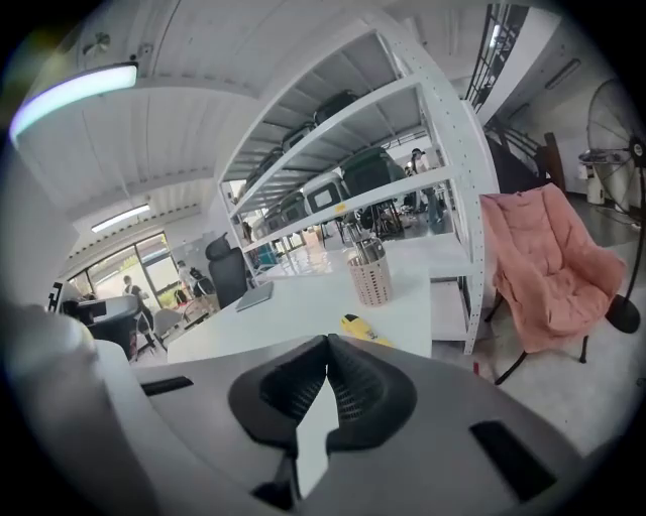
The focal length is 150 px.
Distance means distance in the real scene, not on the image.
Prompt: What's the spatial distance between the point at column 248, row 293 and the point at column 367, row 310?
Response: About 0.64 m.

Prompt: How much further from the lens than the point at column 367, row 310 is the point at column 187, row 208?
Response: About 3.31 m.

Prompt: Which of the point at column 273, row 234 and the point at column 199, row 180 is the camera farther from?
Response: The point at column 199, row 180.

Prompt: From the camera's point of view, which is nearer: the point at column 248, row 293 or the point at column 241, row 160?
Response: The point at column 248, row 293.

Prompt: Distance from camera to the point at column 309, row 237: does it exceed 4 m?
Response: Yes.

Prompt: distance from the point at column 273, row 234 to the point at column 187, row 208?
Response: About 4.61 m.

